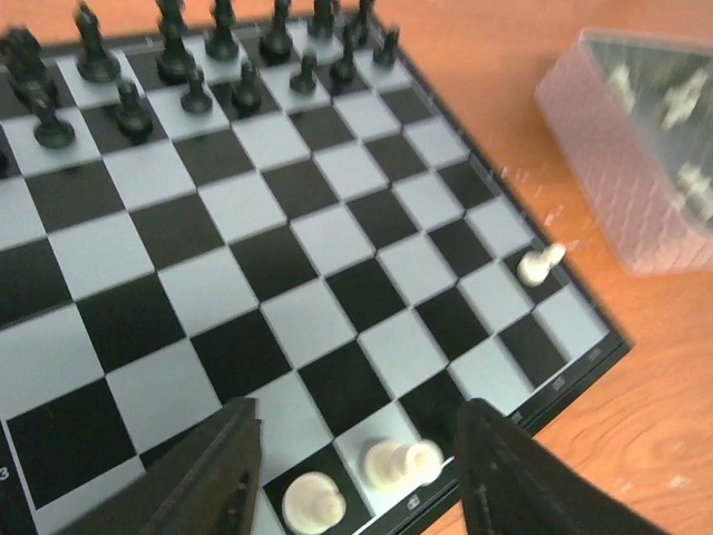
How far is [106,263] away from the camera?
0.177 meters

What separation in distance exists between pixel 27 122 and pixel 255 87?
0.107 meters

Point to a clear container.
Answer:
[652,146]

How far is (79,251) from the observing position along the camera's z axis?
176mm

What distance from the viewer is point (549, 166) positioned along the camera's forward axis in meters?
0.309

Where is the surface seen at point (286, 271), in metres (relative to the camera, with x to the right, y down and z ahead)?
(-0.030, 0.001, 0.197)

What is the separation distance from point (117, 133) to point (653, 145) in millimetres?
387

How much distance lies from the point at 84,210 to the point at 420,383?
0.163 meters

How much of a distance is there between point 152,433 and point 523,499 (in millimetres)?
138

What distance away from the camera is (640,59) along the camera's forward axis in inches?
13.89

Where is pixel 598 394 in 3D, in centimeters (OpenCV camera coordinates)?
(13.4, 6.8, 23.5)

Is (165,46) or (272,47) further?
(272,47)

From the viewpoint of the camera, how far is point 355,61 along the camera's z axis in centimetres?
27.5

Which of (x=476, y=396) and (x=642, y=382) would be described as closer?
(x=476, y=396)

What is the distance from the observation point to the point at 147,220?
0.624ft

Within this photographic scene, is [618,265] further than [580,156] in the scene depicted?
No

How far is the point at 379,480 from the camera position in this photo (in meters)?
0.162

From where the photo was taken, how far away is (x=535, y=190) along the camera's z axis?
29.3 cm
